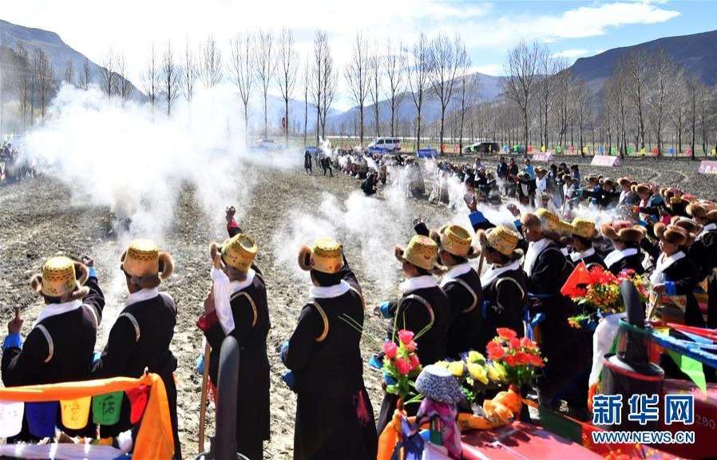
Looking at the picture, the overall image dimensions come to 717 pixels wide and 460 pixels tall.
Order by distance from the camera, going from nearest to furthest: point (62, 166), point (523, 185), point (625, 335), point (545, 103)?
point (625, 335), point (523, 185), point (62, 166), point (545, 103)

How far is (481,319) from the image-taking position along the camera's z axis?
450 centimetres

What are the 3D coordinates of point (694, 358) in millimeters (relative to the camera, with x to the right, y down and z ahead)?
(2027, 774, 3246)

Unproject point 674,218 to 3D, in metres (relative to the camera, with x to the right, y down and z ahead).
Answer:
(3.83, -0.14, 6.53)

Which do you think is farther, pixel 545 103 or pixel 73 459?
pixel 545 103

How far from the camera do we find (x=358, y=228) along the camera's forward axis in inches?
602

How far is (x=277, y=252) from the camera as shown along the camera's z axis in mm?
12242

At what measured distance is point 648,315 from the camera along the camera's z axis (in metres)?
5.44

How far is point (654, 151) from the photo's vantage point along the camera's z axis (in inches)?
2205

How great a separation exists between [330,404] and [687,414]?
2.36m

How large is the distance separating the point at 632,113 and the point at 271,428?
7819cm

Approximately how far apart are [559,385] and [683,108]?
241 ft

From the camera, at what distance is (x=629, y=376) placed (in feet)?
9.74

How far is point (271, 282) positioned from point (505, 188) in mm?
16291

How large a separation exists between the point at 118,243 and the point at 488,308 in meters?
10.1

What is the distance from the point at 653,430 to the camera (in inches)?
121

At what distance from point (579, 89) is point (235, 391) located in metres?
86.4

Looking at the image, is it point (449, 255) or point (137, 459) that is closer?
point (137, 459)

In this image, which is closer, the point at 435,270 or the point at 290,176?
the point at 435,270

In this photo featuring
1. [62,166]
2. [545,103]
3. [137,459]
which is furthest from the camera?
[545,103]

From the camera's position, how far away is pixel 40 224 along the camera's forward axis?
48.8 feet

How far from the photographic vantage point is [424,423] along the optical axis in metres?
2.82

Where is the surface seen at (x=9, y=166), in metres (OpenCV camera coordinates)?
(-18.75, -3.41, 28.86)
